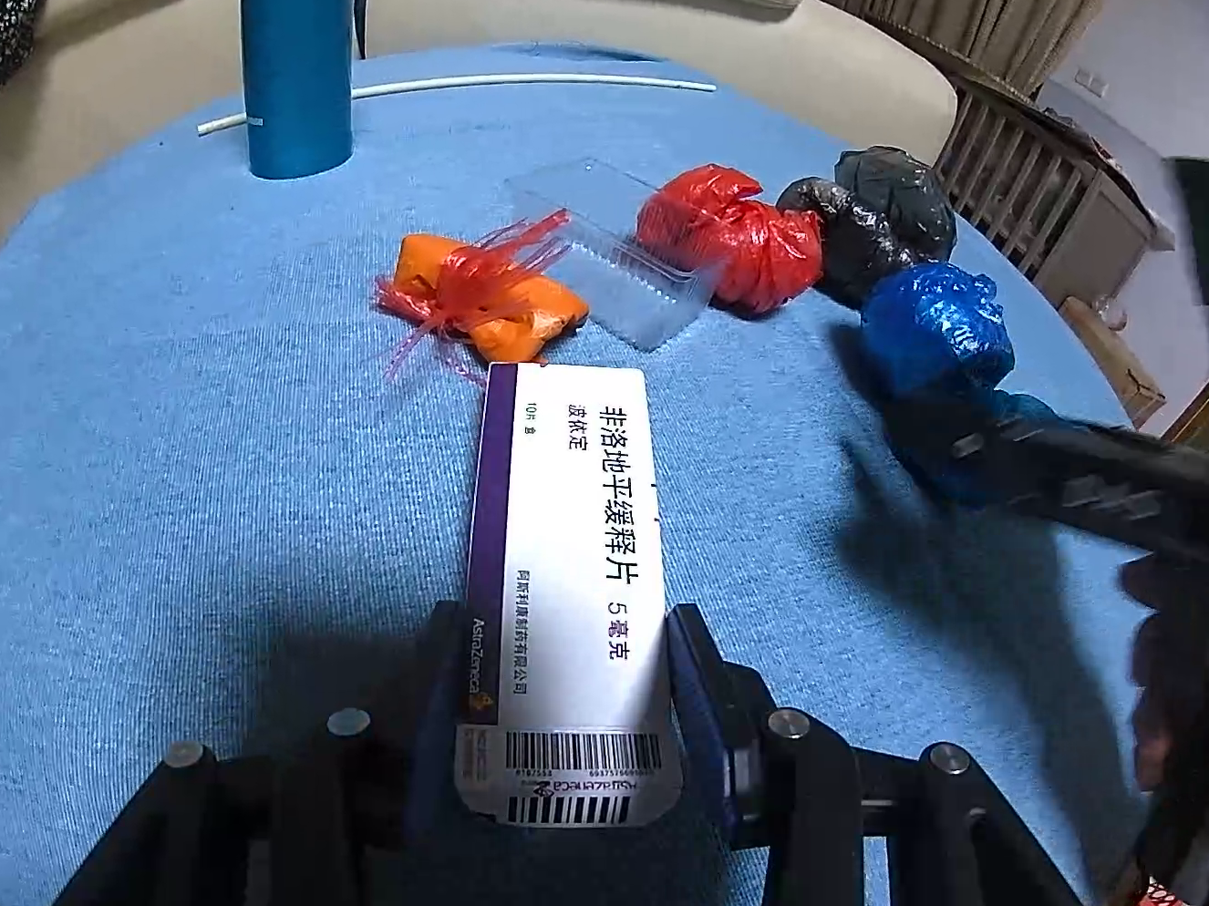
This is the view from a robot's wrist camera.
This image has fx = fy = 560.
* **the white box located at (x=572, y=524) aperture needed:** 4.2 centimetres.
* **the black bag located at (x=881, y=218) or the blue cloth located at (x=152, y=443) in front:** The blue cloth.
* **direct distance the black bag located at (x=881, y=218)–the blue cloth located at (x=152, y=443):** 32.3 centimetres.
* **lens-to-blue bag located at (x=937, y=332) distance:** 17.3 centimetres.
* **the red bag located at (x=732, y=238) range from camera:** 20.2 centimetres.
